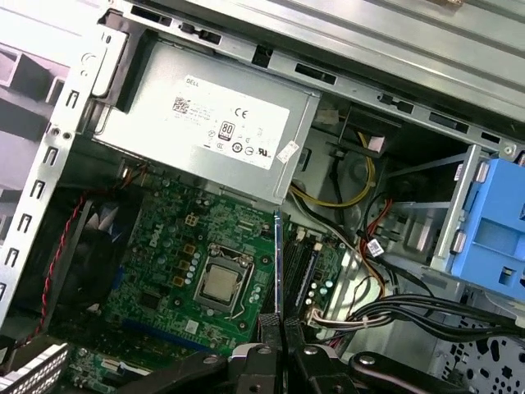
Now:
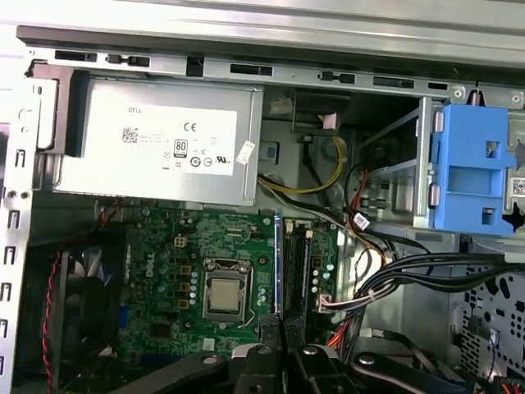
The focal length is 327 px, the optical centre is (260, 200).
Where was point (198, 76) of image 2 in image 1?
[263, 67]
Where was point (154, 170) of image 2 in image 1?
[195, 145]
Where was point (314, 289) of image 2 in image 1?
[308, 301]
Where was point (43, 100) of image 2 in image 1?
[109, 50]
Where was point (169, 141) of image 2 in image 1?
[217, 121]
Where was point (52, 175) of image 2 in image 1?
[97, 123]
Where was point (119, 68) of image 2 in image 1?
[189, 38]
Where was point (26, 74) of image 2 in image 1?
[99, 20]
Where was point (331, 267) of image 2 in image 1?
[330, 284]
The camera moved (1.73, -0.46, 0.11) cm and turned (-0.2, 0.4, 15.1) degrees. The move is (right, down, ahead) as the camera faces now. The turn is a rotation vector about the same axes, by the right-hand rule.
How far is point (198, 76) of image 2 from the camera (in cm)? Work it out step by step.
Match in image 1: (263, 67)
Lens distortion: small
Corrected for the turn = (263, 67) rotated by (0.2, -0.4, -15.1) degrees = (226, 70)
Shift in x = 226 − 198 = 28 px
Pixels from centre = 226 − 260 = -34 px
Depth = (focal length × move right − pixels from centre × move ahead) ÷ shift = (327 × 1.73 − (-34) × 0.11) ÷ 28 = (565.71 − (-3.74)) ÷ 28 = 569.45 ÷ 28 = 20.3 cm
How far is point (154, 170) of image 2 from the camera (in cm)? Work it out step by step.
Match in image 1: (195, 145)
Lens distortion: small
Corrected for the turn = (195, 145) rotated by (0.2, -0.4, -15.1) degrees = (180, 163)
Shift in x = 180 − 154 = 26 px
Pixels from centre = 180 − 260 = -80 px
Depth = (focal length × move right − pixels from centre × move ahead) ÷ shift = (327 × 1.73 − (-80) × 0.11) ÷ 26 = (565.71 − (-8.8)) ÷ 26 = 574.51 ÷ 26 = 22.1 cm
